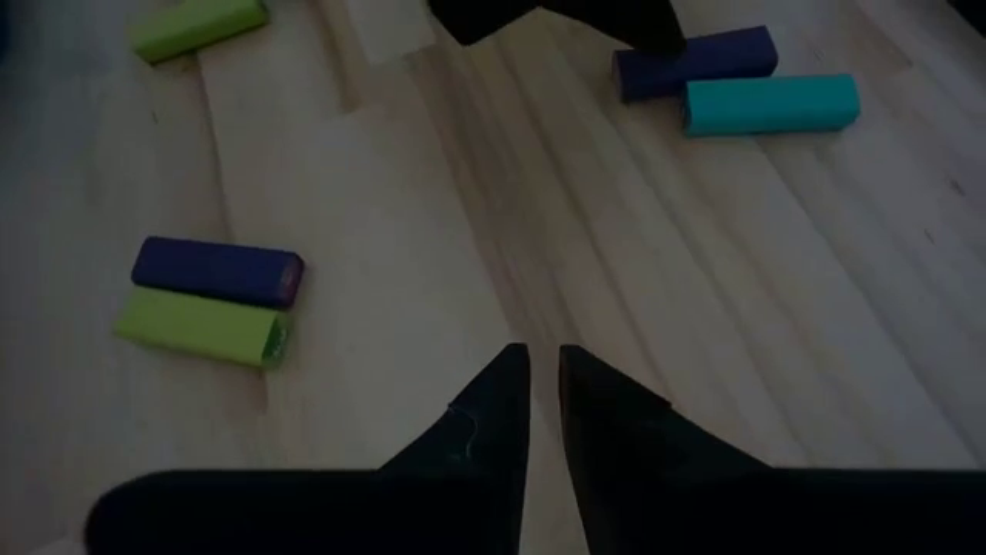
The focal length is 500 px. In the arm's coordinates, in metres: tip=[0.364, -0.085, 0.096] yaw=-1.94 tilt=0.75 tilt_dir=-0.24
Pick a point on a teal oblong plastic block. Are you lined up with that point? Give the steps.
Teal oblong plastic block: at (772, 105)
Where the gripper would land, going straight down: (553, 419)
Gap right in the picture ≈ 0.106 m
Gap up in the picture ≈ 0.137 m
Picture right, in the arm's axes = (cos(yaw), sin(yaw)) = (cos(-1.94), sin(-1.94)) = (-0.361, -0.933)
Picture up, in the arm's axes = (-sin(yaw), cos(yaw)) = (0.933, -0.361)
Move = gap right · picture right + gap up · picture up = 0.106 · (-0.361, -0.933) + 0.137 · (0.933, -0.361) = (0.090, -0.148) m
Target = tip + move = (0.364, -0.085) + (0.090, -0.148) = (0.454, -0.233) m
Length of the move = √(0.090² + (-0.148)²) = 0.173 m
Lined up (within 0.02 m)? 0.173 ≥ 0.02, so no
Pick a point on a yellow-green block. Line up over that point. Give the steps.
Yellow-green block: at (213, 329)
Where the gripper would land, going straight down: (553, 419)
Gap right in the picture ≈ -0.146 m
Gap up in the picture ≈ 0.037 m
Picture right, in the arm's axes = (cos(yaw), sin(yaw)) = (cos(-1.94), sin(-1.94)) = (-0.361, -0.933)
Picture up, in the arm's axes = (-sin(yaw), cos(yaw)) = (0.933, -0.361)
Move = gap right · picture right + gap up · picture up = -0.146 · (-0.361, -0.933) + 0.037 · (0.933, -0.361) = (0.087, 0.123) m
Target = tip + move = (0.364, -0.085) + (0.087, 0.123) = (0.451, 0.038) m
Length of the move = √(0.087² + 0.123²) = 0.151 m
Lined up already (within 0.02 m)? 0.151 ≥ 0.02, so no
